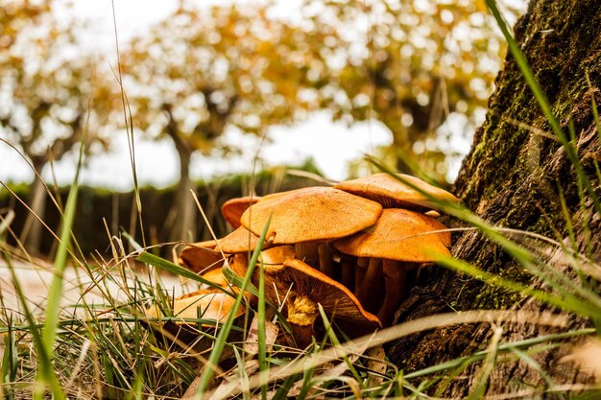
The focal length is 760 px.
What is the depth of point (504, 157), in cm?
49.4
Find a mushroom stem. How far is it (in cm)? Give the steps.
Location: (393, 289)
Opposite edges: (386, 325), (398, 261)
Apparent span = √((398 - 386)² + (325 - 261)²) = 65 px
Physical span ≈ 4.1 cm
Distance = focal length × physical span / apparent span = 760 × 4.1 / 65 = 47.9 cm
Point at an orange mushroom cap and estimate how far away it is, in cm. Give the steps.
Location: (311, 215)
Opposite edges: (240, 220), (381, 210)
Apparent span = √((381 - 240)² + (220 - 210)²) = 141 px
Physical span ≈ 8.3 cm
Distance = focal length × physical span / apparent span = 760 × 8.3 / 141 = 44.7 cm
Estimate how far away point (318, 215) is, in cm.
44.5
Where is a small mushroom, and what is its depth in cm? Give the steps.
Location: (396, 191)
Opposite edges: (334, 185), (458, 200)
Apparent span = √((458 - 334)² + (200 - 185)²) = 125 px
Physical span ≈ 7.6 cm
Distance = focal length × physical span / apparent span = 760 × 7.6 / 125 = 46.2 cm
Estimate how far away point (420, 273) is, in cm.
47.8
